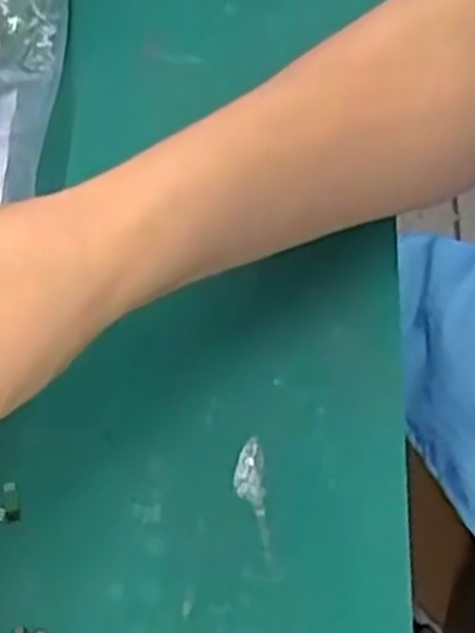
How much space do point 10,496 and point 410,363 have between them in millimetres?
330

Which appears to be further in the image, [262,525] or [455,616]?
[455,616]

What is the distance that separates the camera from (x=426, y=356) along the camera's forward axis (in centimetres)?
53.0

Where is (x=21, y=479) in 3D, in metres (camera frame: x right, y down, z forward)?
(-0.069, 0.052, 0.271)

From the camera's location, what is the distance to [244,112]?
24.8 centimetres

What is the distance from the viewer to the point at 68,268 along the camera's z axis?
20.2 cm

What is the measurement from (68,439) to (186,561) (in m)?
0.054

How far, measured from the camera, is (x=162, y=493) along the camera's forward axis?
10.68 inches

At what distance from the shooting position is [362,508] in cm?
27.0

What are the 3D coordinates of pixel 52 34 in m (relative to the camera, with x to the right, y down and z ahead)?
(-0.065, -0.099, 0.298)

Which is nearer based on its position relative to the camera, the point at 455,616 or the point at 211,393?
the point at 211,393

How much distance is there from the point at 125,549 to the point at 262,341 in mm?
79

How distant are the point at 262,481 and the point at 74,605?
6.8cm

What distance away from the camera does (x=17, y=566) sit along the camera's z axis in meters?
0.260

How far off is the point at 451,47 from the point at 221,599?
0.598 ft

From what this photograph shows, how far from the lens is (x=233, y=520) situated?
269 millimetres

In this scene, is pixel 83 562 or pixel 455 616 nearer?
pixel 83 562

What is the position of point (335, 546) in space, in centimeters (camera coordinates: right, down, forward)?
(2.9, 6.9, 26.5)

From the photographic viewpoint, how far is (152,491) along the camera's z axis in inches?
10.68

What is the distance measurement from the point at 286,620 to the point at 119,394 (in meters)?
0.086

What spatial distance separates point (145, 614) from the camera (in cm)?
25.5
